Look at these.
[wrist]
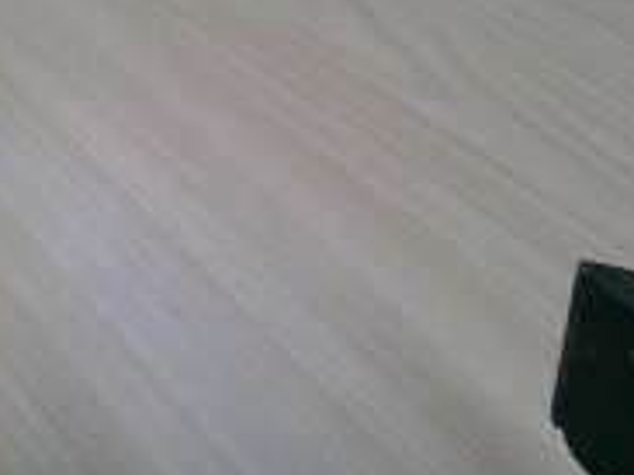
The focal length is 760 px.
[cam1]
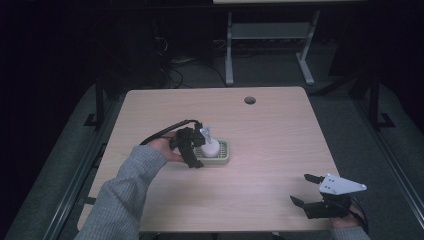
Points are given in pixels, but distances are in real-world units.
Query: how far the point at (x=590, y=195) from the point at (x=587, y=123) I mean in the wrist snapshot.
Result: Roughly 30 millimeters.
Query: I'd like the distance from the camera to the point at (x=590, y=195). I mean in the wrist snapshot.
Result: Roughly 218 millimeters.
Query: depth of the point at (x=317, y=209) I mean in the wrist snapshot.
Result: Roughly 195 millimeters.
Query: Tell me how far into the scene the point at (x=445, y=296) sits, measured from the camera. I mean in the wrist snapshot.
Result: Roughly 185 millimeters.
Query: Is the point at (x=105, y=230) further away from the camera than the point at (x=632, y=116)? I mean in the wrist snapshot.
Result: No.
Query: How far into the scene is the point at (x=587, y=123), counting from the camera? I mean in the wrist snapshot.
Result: Roughly 238 millimeters.
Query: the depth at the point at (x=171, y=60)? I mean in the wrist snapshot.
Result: Roughly 221 millimeters.
